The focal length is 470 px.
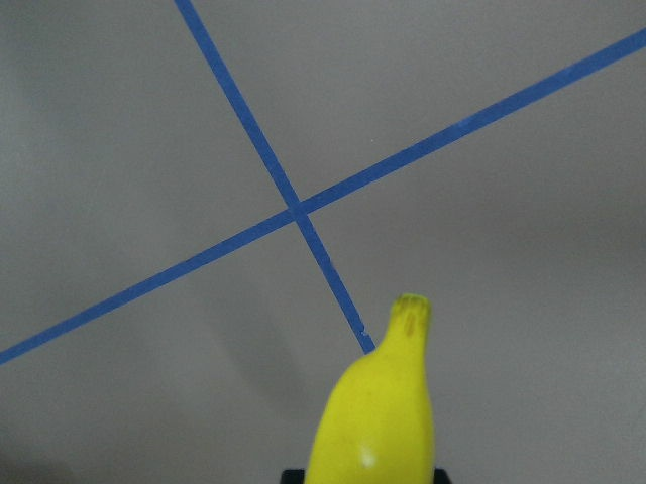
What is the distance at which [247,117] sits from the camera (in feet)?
1.057

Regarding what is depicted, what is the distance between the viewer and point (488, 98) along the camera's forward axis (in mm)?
294

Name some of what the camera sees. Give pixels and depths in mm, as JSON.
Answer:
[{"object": "tape crossing", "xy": [294, 211], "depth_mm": 333}]

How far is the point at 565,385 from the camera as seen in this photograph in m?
0.331

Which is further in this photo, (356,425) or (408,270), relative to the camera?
(408,270)

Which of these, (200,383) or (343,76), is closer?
(343,76)

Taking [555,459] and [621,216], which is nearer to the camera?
[621,216]

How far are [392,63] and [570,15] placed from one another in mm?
107

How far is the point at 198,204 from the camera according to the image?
0.344 meters

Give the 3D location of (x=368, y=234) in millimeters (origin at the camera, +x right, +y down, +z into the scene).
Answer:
(32, -4, 328)

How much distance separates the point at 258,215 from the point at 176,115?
0.300ft

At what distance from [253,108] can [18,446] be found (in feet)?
1.271

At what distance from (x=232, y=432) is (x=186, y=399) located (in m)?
0.047

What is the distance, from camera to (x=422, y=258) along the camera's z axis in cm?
32.6

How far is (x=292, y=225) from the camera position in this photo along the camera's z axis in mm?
336

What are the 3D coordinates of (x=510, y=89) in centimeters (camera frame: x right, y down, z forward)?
(11.7, -9.5, 29.1)

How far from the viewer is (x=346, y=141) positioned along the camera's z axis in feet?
1.033

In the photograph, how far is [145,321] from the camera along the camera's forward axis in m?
0.376
